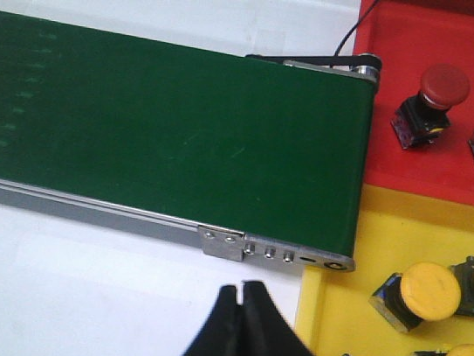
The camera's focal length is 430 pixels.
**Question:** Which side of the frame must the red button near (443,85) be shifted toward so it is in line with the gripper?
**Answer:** left

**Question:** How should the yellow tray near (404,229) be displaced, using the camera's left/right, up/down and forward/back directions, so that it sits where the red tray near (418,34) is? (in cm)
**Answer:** right 4.5 / up 19.8 / forward 8.0

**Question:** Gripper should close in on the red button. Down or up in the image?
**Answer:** up

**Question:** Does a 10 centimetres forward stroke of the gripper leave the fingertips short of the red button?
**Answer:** yes

